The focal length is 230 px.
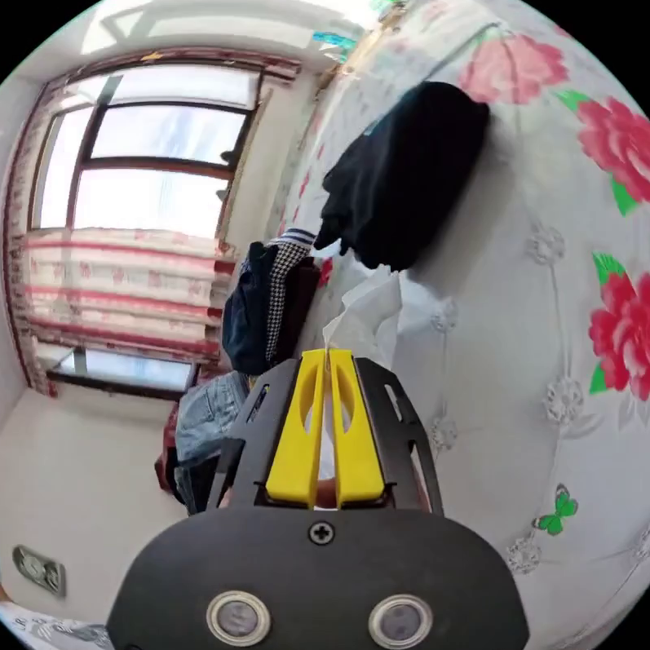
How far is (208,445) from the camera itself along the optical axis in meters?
0.62

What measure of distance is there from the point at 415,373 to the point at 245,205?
173.0cm

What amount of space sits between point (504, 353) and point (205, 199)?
2.13 m

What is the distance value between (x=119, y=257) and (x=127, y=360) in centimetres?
100.0

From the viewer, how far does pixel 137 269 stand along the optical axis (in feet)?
4.47

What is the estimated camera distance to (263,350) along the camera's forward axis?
586 millimetres

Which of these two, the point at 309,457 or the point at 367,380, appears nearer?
the point at 309,457

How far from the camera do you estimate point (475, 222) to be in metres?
0.21

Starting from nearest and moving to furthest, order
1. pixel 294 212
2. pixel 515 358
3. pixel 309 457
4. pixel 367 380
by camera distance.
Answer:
pixel 309 457 → pixel 367 380 → pixel 515 358 → pixel 294 212

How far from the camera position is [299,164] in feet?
4.40

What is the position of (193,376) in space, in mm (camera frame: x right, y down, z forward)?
(-1263, 466, 1933)

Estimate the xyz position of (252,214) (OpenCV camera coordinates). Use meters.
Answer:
(-0.529, -0.835, 1.574)

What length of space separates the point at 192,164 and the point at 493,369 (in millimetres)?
2203

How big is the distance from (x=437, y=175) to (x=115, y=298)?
212.6 cm

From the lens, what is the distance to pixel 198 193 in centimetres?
157.3

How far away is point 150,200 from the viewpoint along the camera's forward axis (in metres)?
1.44

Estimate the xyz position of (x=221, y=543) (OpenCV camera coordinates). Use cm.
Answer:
(-2.4, 4.9, 3.3)

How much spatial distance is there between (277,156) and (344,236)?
1590 millimetres

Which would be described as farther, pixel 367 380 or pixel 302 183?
pixel 302 183

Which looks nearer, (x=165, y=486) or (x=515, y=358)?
(x=515, y=358)

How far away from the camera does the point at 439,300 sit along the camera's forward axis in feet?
0.79

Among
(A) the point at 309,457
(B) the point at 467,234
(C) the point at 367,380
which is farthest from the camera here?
(B) the point at 467,234

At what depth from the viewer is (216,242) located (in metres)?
1.53
